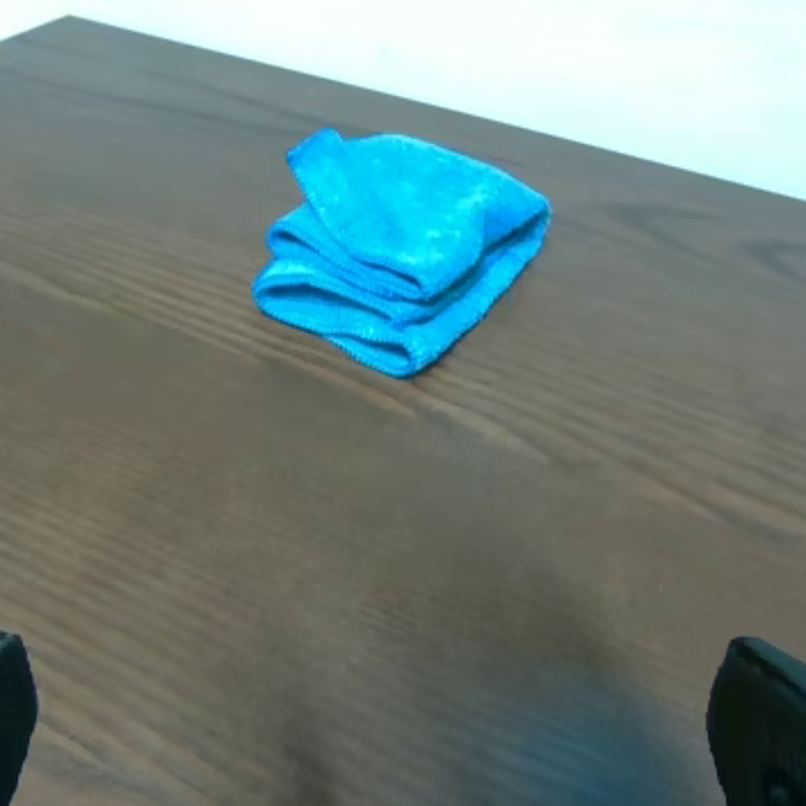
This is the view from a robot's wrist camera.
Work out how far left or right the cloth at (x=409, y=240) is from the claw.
About 0.022 meters to the right.
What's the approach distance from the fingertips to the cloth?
Around 0.302 meters forward.
